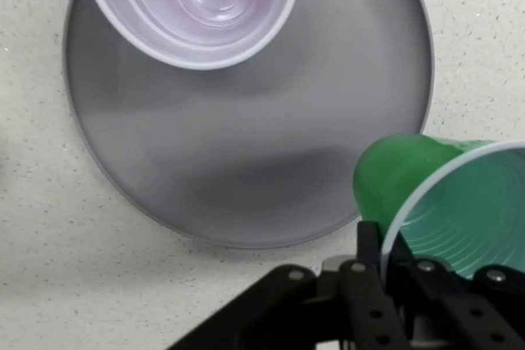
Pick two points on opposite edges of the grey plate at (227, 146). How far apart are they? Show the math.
Actual size ≈ 26.1 cm
Edges: (80, 124), (422, 124)
Size in pixels = 422 - 80 = 342 px
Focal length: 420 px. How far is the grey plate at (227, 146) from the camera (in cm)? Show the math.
Distance = focal length · actual size / size in pixels = 420 · 26.1 / 342 = 32.1 cm
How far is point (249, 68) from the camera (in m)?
0.314
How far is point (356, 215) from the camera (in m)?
0.362
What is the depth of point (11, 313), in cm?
38.4
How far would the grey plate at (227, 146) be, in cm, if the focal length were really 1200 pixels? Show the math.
Distance = focal length · actual size / size in pixels = 1200 · 26.1 / 342 = 91.6 cm
